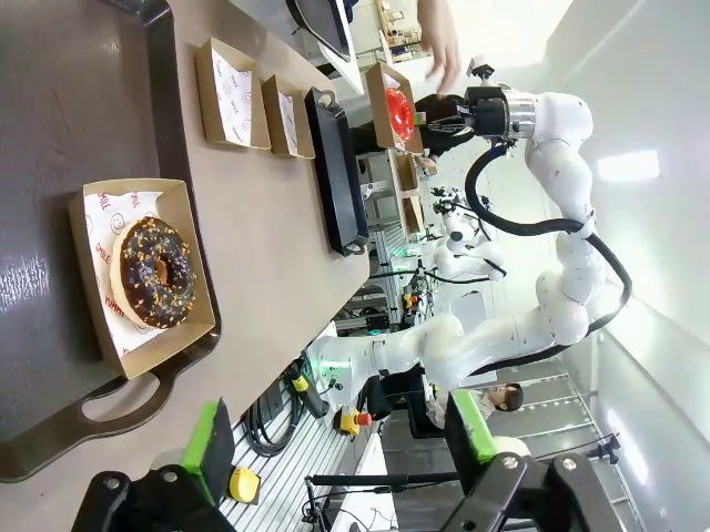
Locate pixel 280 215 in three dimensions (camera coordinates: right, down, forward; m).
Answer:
(-0.120, -0.090, 0.636)

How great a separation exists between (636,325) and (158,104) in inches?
141.46

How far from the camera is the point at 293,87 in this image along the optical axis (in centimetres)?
75.6

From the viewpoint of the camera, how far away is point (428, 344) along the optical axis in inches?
40.06

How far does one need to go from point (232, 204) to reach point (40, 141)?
11.36 inches

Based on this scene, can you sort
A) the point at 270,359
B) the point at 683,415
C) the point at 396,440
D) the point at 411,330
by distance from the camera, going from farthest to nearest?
1. the point at 396,440
2. the point at 683,415
3. the point at 411,330
4. the point at 270,359

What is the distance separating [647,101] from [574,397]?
341.2 centimetres

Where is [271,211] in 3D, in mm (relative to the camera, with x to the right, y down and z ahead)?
(-129, -93, 609)

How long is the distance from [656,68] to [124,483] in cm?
286.6

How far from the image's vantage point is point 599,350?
3664 mm

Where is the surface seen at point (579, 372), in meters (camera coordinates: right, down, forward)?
(2.698, 1.221, 4.202)

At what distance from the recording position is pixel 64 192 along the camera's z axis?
243 millimetres

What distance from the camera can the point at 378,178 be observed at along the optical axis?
2.800 meters

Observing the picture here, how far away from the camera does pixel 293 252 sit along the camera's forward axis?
0.665 m

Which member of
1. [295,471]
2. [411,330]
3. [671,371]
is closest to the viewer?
[295,471]

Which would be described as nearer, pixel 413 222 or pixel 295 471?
pixel 295 471

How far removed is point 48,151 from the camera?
227 millimetres

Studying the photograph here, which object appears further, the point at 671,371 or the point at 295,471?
the point at 671,371

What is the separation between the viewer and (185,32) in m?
0.415

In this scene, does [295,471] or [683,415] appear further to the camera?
[683,415]

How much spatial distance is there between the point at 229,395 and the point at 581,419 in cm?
456.3

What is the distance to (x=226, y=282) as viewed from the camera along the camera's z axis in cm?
46.3

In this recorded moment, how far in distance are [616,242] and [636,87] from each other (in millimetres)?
1409
